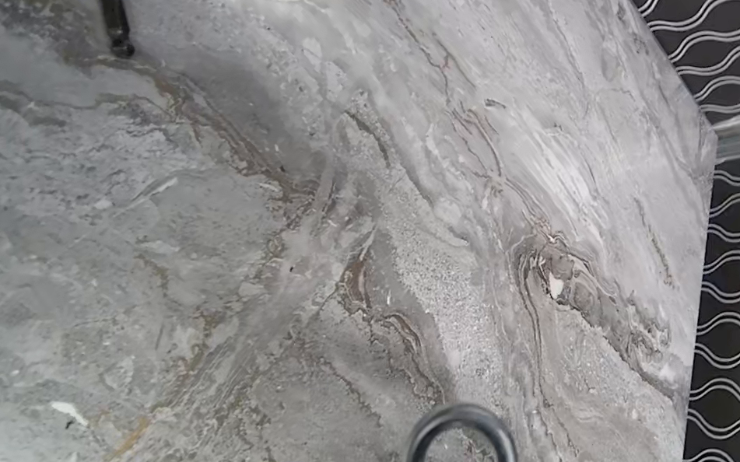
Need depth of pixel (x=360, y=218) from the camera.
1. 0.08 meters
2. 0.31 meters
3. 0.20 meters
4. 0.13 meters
2
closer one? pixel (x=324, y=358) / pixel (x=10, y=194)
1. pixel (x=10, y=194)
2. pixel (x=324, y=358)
1
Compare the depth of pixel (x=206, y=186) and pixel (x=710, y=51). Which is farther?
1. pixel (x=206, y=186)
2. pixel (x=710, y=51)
2
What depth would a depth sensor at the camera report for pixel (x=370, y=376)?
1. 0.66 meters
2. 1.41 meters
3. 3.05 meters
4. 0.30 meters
4
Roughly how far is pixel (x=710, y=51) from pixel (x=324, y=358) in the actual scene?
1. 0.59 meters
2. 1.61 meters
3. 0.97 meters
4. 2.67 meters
1
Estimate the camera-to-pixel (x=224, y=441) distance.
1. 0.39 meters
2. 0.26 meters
2
